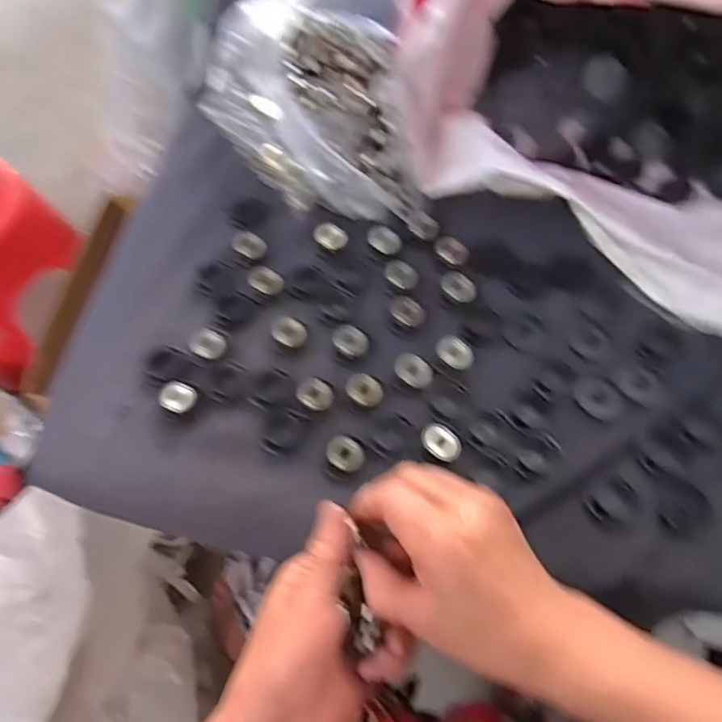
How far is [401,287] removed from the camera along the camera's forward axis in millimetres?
467

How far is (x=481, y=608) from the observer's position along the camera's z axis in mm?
262

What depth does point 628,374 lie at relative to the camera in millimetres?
416

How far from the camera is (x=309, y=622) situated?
0.962ft

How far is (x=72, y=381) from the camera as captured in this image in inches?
17.59

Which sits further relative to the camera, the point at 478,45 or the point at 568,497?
the point at 478,45

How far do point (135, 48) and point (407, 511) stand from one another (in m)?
0.711

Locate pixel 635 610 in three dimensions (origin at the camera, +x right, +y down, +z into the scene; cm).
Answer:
(17.9, 16.3, 37.1)

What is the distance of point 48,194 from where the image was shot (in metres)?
1.305

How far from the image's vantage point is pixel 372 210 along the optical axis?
18.97 inches

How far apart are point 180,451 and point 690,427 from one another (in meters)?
0.360

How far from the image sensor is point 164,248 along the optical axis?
50.4 centimetres

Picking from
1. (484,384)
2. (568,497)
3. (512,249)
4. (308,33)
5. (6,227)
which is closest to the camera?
(568,497)

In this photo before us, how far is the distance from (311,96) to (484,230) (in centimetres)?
19.5

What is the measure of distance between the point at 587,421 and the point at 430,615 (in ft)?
0.647

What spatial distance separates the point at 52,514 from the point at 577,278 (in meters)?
0.520

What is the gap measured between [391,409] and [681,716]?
239 mm

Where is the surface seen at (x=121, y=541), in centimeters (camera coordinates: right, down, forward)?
(-23.4, 17.7, 55.7)

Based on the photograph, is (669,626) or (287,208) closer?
(669,626)

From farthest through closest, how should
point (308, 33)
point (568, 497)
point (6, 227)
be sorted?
point (6, 227), point (308, 33), point (568, 497)

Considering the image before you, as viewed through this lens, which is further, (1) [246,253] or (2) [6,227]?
(2) [6,227]

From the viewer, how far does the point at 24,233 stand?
2.789ft

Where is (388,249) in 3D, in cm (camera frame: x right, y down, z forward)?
(2.3, -9.5, 48.5)
